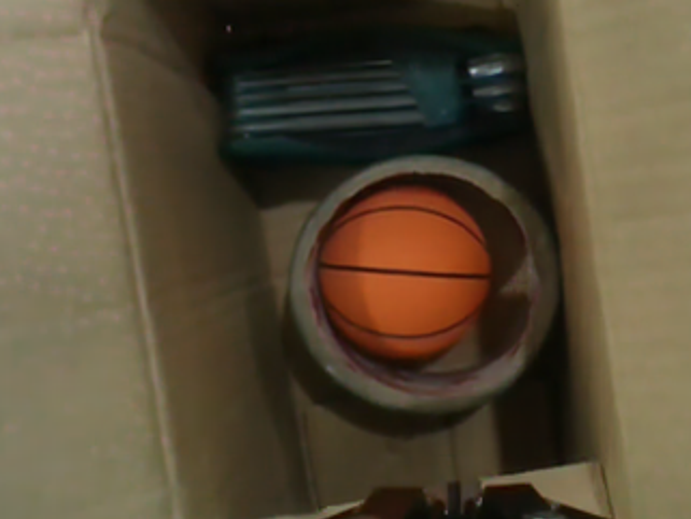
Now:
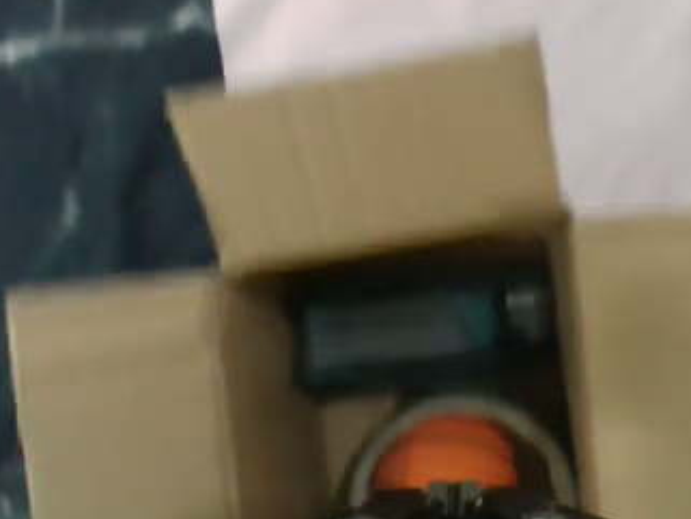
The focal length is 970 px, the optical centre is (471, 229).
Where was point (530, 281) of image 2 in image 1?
[498, 50]
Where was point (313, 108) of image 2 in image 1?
out of view
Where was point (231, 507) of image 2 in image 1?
[123, 223]
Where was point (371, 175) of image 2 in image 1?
out of view
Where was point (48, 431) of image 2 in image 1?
out of view
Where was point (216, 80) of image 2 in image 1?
out of view
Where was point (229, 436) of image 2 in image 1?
[117, 137]
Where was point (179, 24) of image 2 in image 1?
out of view
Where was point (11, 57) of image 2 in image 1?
out of view
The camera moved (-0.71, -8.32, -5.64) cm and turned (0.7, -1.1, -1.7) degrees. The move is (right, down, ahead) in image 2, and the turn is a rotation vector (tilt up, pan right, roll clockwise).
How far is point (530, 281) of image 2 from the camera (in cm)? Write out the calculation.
Match in image 1: (498, 50)
Lens distortion: small
Without the rotation = (498, 50) rotated by (-0.7, 1.1, 1.7) degrees = (522, 63)
Disparity in y = 63 - 281 = -218 px
Pixels from centre = 63 - 229 = -166 px
Depth = (focal length × move down - pixels from centre × move ahead) / disparity = (970 × (-8.32) - (-166) × (-5.64)) / (-218) = (-8070.4 - 936.24) / (-218) = -9006.64 / (-218) = 41.3 cm
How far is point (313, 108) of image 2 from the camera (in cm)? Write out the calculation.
Match in image 1: out of view, so can't triangulate
Depth ≈ 27.2 cm
